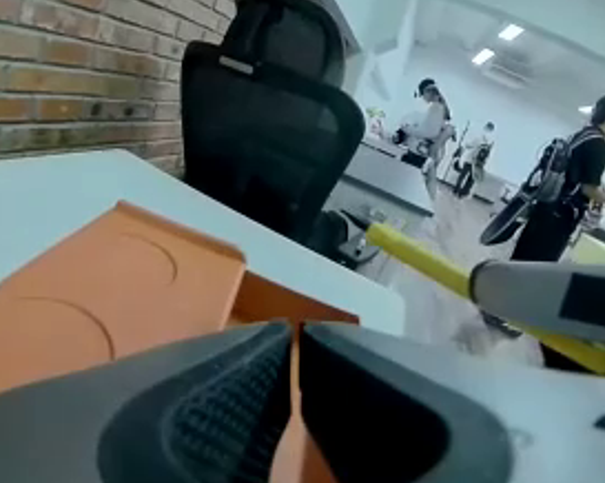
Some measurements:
Any idea how far point column 65, row 187 is from point column 227, row 255? Use mm. Leave out the unit.

306

How far away does point column 227, row 255 sit from the point where this was shot? Use mm. Leave out the unit.

316

Pick the nearer of point column 340, row 286 and point column 162, row 251.

point column 162, row 251

How far away from the viewer does point column 83, row 69 sit? Use mm. Leave out the unit.

553

Point column 1, row 311 is how far from the camera? Use mm. Leave out the unit.

160

Find the distance between point column 65, row 187 and the camera. Use mm. Leave out the unit.

424

Tell me how far into the scene point column 120, row 145 sits, measured from the camera. Use mm. Leave out the unit.

779

How far is point column 340, row 286 from point column 162, row 251? Use mm. Leave out the unit.

283

